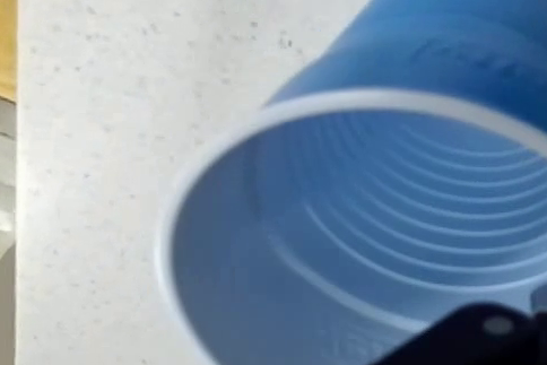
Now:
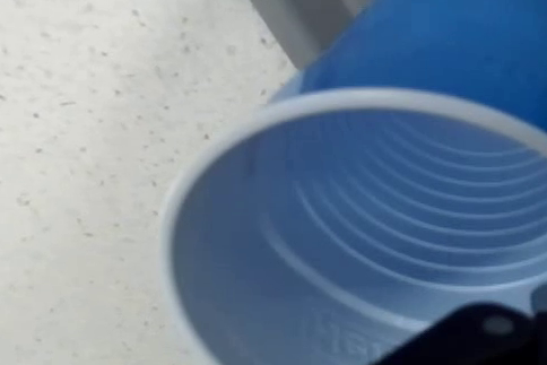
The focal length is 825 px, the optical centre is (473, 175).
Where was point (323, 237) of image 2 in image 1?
moved
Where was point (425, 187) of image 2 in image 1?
moved
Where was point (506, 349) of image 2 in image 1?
on the gripper
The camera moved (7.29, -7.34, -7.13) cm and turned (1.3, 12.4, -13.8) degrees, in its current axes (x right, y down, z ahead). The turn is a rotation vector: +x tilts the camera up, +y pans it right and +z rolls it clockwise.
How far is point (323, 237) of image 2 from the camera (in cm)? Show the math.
Match in image 1: it moved, so can't triangulate
Depth ~ 20.1 cm
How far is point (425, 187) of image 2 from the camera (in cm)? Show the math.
Match in image 1: it moved, so can't triangulate
Depth ~ 21.8 cm
